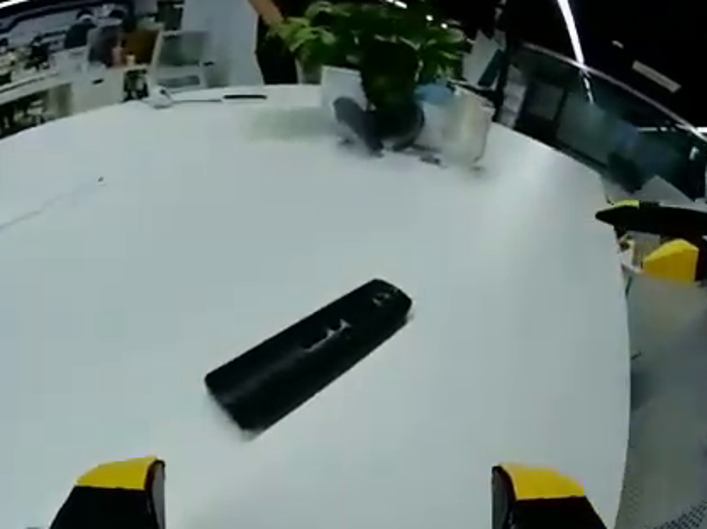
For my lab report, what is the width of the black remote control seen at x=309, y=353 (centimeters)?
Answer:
It measures about 4.4 centimeters.
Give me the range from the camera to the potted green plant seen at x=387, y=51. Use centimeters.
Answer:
53.4 centimeters.
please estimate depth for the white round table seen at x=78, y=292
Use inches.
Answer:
Looks like 8.8 inches.
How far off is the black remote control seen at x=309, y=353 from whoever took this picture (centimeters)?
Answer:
I'd say 20.8 centimeters.
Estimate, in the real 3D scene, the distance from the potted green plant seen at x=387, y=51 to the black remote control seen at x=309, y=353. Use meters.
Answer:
The distance is about 0.571 meters.
